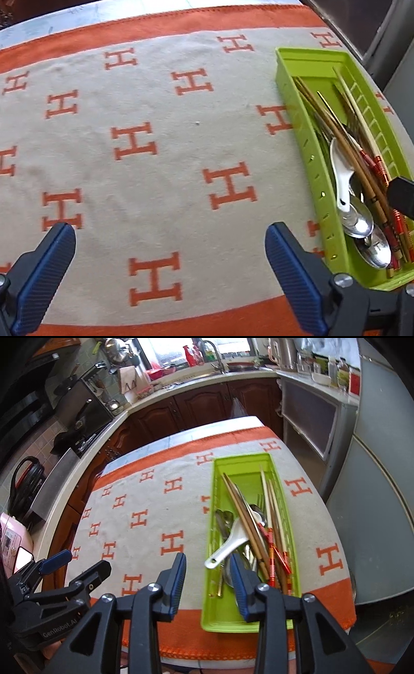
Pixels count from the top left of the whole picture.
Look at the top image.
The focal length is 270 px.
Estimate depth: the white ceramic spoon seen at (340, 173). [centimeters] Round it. 27 centimeters
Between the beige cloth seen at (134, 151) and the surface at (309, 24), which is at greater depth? The surface at (309, 24)
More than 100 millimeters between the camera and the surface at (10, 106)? Yes
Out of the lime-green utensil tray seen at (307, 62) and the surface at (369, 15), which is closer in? The lime-green utensil tray seen at (307, 62)
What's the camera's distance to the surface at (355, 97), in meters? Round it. 0.32 meters
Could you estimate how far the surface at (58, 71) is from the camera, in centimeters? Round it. 34 centimeters
